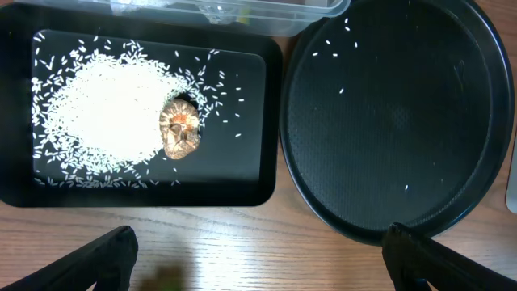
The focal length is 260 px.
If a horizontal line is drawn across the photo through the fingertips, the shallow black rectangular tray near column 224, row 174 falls above it.
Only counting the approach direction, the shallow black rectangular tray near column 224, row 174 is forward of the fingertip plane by 20.3 cm.
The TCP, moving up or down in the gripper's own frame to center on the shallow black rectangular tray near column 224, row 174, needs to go 10.1 cm down.
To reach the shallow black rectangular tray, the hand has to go left.
